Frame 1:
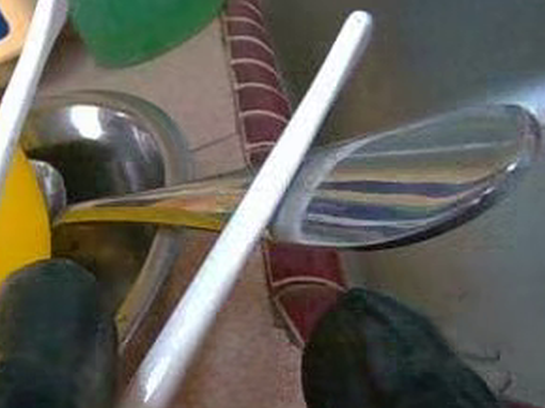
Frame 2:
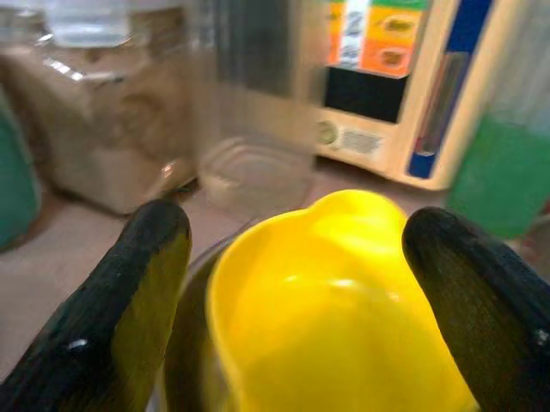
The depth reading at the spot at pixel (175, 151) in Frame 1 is 16.9cm.
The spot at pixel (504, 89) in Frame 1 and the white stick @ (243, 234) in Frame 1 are 33.0cm apart.
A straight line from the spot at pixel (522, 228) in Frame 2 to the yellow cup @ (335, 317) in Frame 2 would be 17.0cm long.
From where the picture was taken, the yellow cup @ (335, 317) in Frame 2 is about 17.7cm away.
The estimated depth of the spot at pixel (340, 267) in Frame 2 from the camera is 18.6cm.
